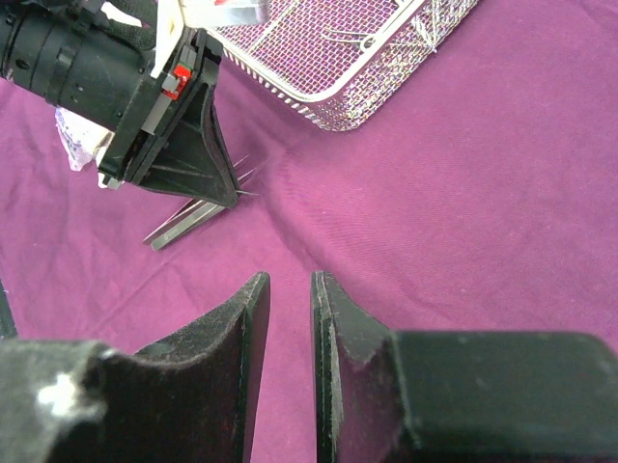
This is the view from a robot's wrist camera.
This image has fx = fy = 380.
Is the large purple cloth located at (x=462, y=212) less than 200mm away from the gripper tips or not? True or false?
True
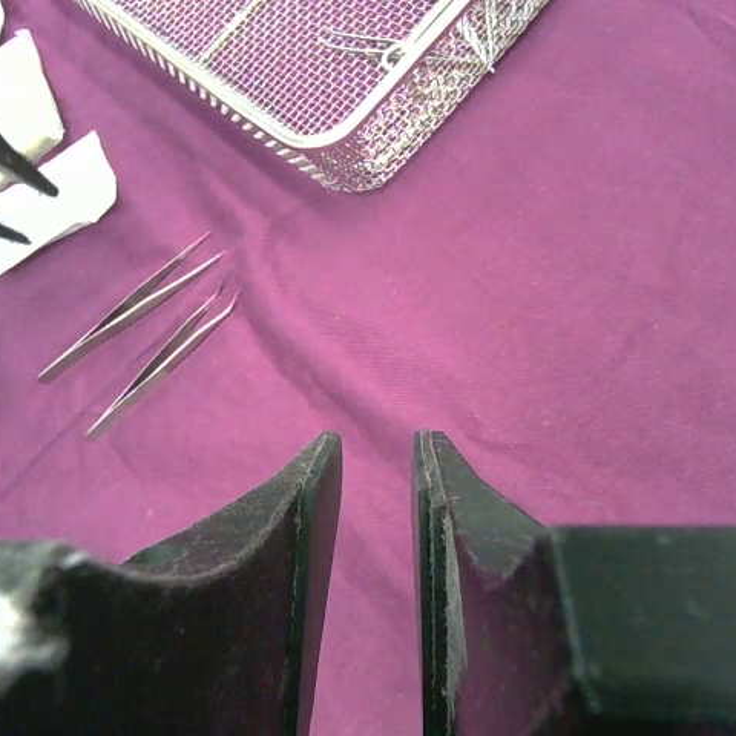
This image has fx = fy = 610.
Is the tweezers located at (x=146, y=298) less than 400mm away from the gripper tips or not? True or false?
True
